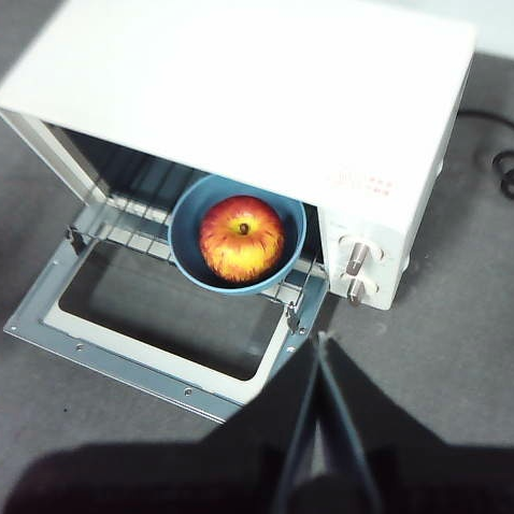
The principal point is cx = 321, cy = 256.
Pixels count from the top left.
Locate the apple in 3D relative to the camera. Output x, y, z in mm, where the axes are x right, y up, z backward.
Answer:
(-66, 22, -403)
